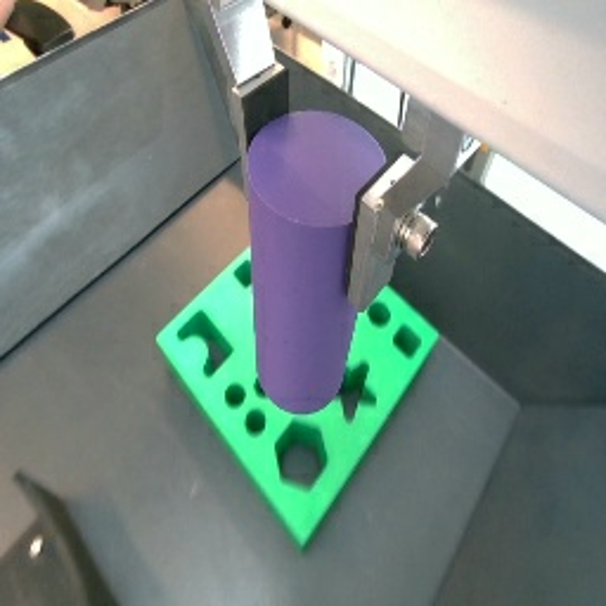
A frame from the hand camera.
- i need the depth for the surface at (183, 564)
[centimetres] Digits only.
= 36.1
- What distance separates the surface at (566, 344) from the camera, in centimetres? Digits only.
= 37.2
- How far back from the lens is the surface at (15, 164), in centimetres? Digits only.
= 45.9
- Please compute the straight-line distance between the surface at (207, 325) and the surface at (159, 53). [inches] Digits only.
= 13.2
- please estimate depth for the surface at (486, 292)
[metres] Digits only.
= 0.412
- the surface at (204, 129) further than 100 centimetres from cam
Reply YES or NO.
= NO
